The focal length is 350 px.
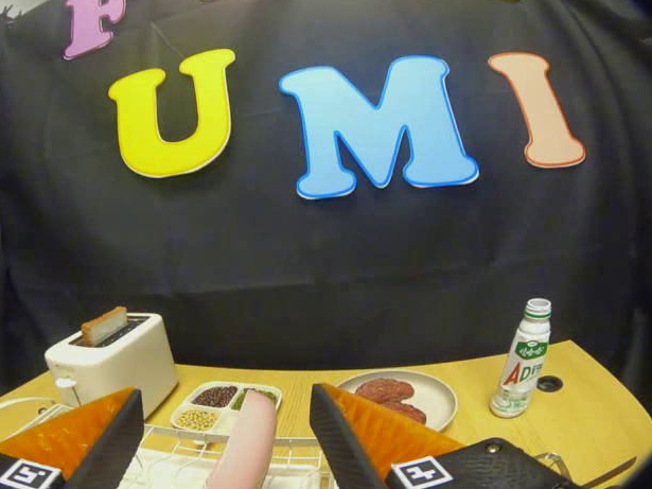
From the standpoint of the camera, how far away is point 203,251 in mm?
676

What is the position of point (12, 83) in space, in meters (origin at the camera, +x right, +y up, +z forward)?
(-0.908, 0.611, 0.625)

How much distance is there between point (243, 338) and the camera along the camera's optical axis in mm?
692

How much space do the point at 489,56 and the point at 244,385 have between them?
0.915 m

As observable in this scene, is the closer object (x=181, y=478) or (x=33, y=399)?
(x=181, y=478)

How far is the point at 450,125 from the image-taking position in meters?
0.623

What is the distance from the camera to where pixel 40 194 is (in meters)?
0.670

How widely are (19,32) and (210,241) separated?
112.1 centimetres

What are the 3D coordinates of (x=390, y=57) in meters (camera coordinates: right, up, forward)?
(0.161, 0.431, 0.613)

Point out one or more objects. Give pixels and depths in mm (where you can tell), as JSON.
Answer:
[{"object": "white toaster", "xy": [111, 361], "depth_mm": 384}, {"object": "pink plate", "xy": [227, 488]}, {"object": "small white bottle", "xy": [521, 361]}, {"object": "wooden table", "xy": [582, 420]}]

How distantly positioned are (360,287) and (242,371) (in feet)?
0.988

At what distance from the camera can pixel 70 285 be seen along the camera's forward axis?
2.291 feet

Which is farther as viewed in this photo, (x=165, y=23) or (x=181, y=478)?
(x=165, y=23)

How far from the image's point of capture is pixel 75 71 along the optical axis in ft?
2.060

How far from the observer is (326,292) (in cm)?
67.5

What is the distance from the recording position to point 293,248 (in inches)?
26.33

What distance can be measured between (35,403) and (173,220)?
0.520 metres

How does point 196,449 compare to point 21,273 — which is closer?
point 196,449
